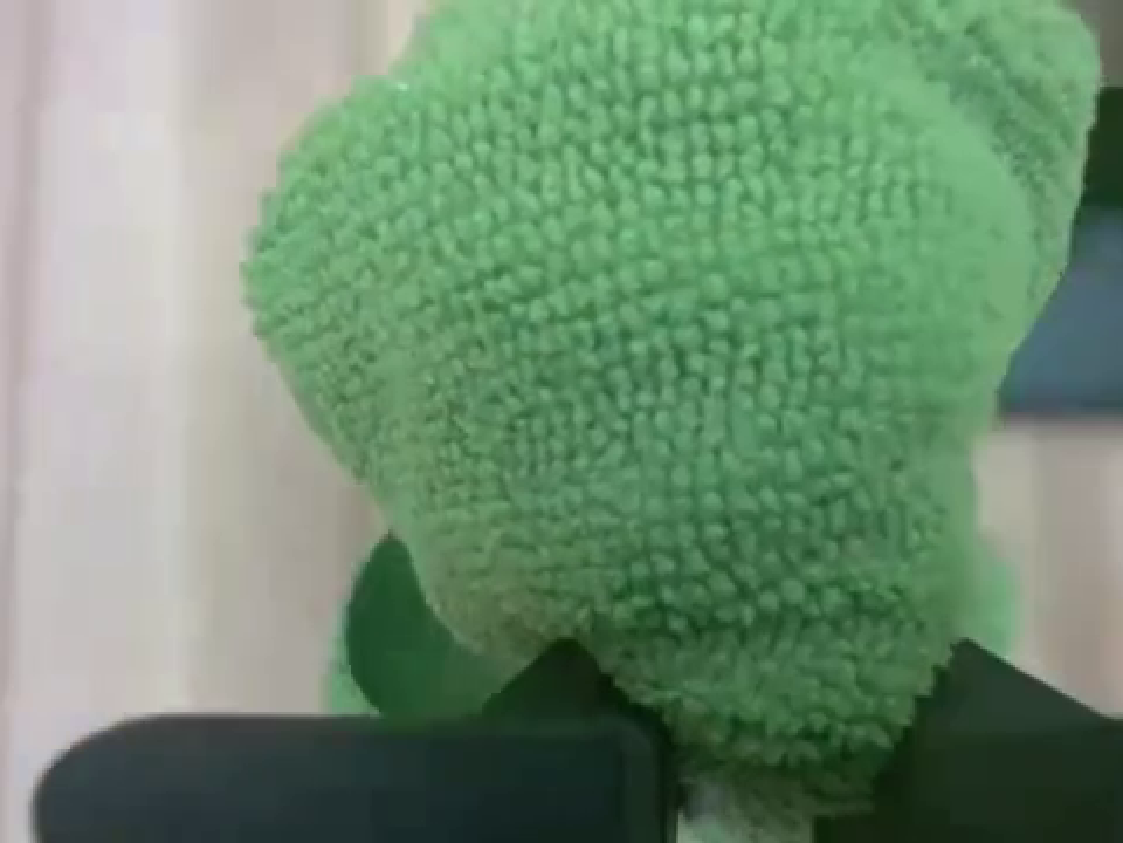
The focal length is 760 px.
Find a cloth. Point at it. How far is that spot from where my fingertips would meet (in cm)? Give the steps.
Where the fingertips would meet: pixel (728, 556), depth ≈ 10.9 cm
Cloth: pixel (698, 680), depth ≈ 6.6 cm
Ahead = object depth − fingertip depth = 6.6 − 10.9 = -4.3 cm
Right of the fingertips ≈ -0.7 cm
Down from the fingertips ≈ 0.4 cm
Total distance = √(ahead² + right² + down²) = √((-4.3)² + (-0.7)² + 0.4²) = 4.4 cm
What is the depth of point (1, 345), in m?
0.16
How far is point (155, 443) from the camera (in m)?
0.16
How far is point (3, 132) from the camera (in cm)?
16.1
